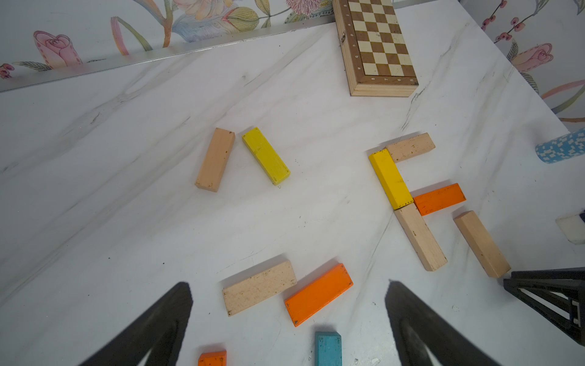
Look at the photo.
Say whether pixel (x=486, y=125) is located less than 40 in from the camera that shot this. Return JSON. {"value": true}
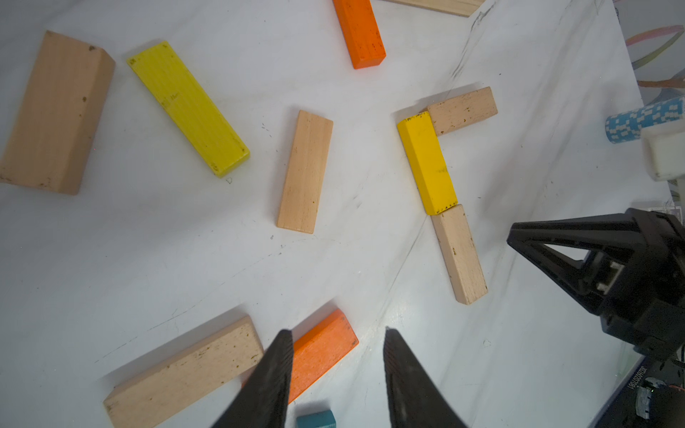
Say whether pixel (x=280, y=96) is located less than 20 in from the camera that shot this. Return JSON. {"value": true}
